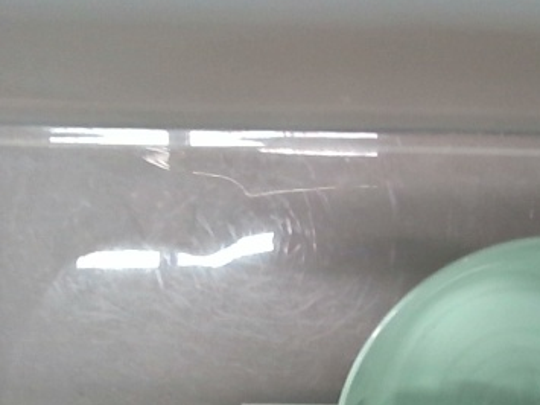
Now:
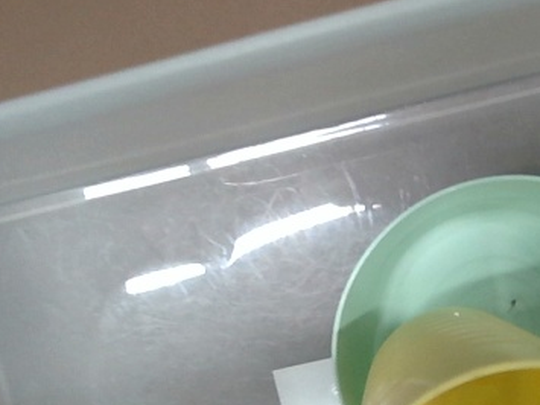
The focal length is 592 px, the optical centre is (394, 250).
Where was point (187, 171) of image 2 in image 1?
[204, 140]
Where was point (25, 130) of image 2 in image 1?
[28, 16]
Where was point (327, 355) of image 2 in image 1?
[316, 401]
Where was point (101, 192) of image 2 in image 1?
[92, 139]
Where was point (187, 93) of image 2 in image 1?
[260, 31]
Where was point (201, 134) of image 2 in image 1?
[239, 100]
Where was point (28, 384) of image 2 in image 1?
out of view
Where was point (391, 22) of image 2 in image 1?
out of view
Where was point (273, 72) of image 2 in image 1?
[378, 34]
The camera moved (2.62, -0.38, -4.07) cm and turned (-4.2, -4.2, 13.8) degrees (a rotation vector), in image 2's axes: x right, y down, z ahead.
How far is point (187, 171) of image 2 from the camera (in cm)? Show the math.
Same point in image 1: (204, 140)
Lens distortion: small
Corrected for the turn = (204, 140) rotated by (4.2, 4.2, -13.8) degrees = (223, 141)
Shift in x = 223 − 187 = 36 px
Pixels from centre = 223 − 394 = -171 px
Depth = (focal length × move right − pixels from centre × move ahead) ÷ shift = (592 × 2.62 − (-171) × (-4.07)) ÷ 36 = (1551.04 − 695.97) ÷ 36 = 855.07 ÷ 36 = 23.8 cm
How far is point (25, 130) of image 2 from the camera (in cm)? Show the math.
Same point in image 1: (28, 16)
Lens distortion: small
Corrected for the turn = (28, 16) rotated by (4.2, 4.2, -13.8) degrees = (28, 65)
Shift in y = 65 − 130 = -65 px
Pixels from centre = 65 − 250 = -185 px
Depth = (focal length × move down − pixels from centre × move ahead) ÷ shift = (592 × (-0.38) − (-185) × (-4.07)) ÷ (-65) = (-224.96 − 752.95) ÷ (-65) = -977.91 ÷ (-65) = 15.0 cm
